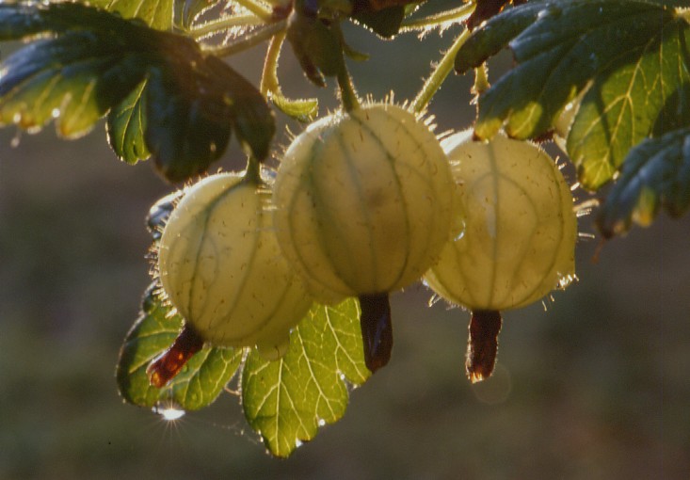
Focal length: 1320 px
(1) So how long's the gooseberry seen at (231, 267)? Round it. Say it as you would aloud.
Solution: Two centimetres.
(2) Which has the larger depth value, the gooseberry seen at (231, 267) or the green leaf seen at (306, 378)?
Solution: The green leaf.
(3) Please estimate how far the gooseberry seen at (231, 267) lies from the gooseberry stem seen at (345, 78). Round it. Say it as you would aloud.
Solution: Two centimetres.
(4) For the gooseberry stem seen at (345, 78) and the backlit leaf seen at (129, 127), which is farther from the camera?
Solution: The backlit leaf.
